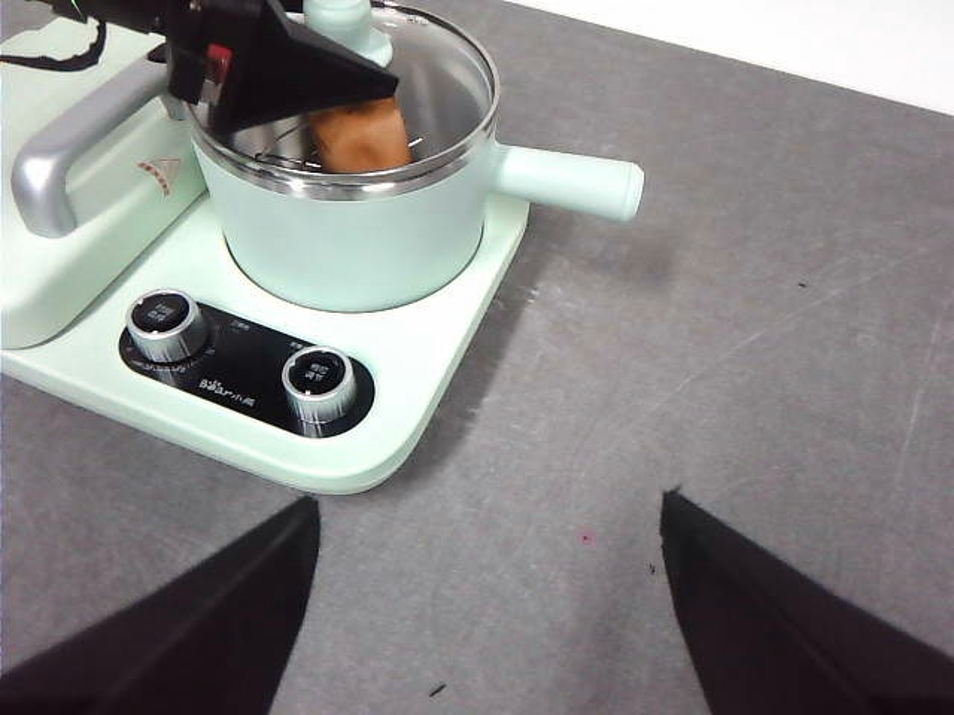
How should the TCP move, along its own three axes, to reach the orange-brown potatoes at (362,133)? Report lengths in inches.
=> Move the gripper 2.5 inches left, 2.1 inches up and 9.9 inches forward.
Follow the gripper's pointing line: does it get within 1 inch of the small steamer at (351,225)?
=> No
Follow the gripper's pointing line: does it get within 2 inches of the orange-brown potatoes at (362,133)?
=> No
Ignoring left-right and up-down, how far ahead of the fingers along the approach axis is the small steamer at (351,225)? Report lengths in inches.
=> Close to 8.3 inches.
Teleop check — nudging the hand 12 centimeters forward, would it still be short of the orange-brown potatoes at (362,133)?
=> Yes
